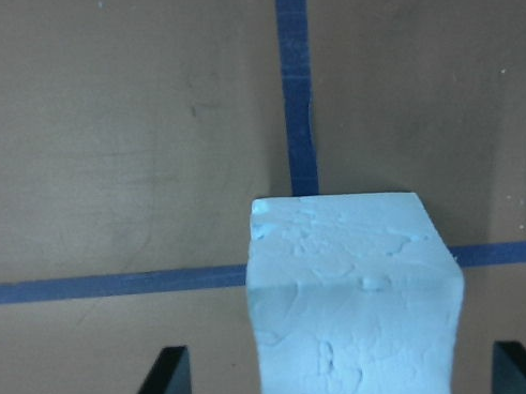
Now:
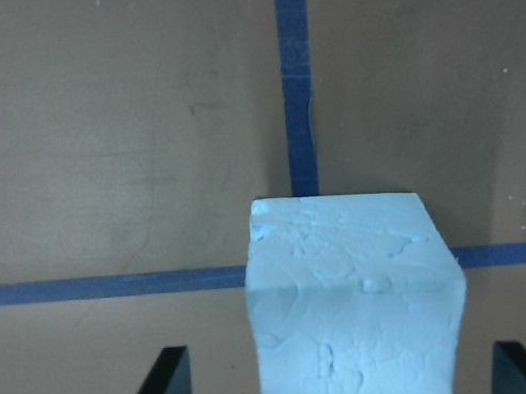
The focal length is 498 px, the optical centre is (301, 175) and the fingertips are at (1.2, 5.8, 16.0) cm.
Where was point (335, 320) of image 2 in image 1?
[334, 318]
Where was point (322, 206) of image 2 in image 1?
[322, 205]
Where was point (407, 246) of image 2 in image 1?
[406, 245]
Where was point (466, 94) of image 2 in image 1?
[465, 95]
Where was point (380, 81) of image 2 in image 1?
[377, 84]
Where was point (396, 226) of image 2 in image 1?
[396, 225]
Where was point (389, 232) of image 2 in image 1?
[388, 231]
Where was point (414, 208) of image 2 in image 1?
[413, 207]
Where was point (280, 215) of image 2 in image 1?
[280, 214]
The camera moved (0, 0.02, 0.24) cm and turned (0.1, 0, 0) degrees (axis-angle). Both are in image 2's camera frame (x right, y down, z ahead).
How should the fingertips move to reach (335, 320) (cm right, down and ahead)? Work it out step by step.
Same point in image 1: (334, 318)
Lens distortion: small
Corrected for the turn = (334, 318) rotated by (-0.1, 0, 0) degrees = (334, 319)
Shift in x = 334 - 335 = -1 px, too small to triangulate
Depth ~ 13.3 cm
Right of the camera = (x - centre x) * depth / focal length = (335 - 301) * 13.3 / 498 = 0.9 cm
Down from the camera = (y - centre y) * depth / focal length = (320 - 175) * 13.3 / 498 = 3.9 cm
From the fingertips = (right, down, depth) - fingertips = (0.9, 3.9, 13.3) - (1.2, 5.8, 16.0) = (-0.3, -1.9, -2.7) cm
Between the fingers? no
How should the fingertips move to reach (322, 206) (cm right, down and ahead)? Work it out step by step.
Same point in image 1: (322, 205)
Lens distortion: small
Corrected for the turn = (322, 205) rotated by (-0.1, 0, 0) degrees = (322, 206)
Shift in x = 322 - 322 = 0 px, too small to triangulate
Depth ~ 17.3 cm
Right of the camera = (x - centre x) * depth / focal length = (322 - 301) * 17.3 / 498 = 0.7 cm
Down from the camera = (y - centre y) * depth / focal length = (206 - 175) * 17.3 / 498 = 1.1 cm
From the fingertips = (right, down, depth) - fingertips = (0.7, 1.1, 17.3) - (1.2, 5.8, 16.0) = (-0.5, -4.7, 1.3) cm
Between the fingers? no
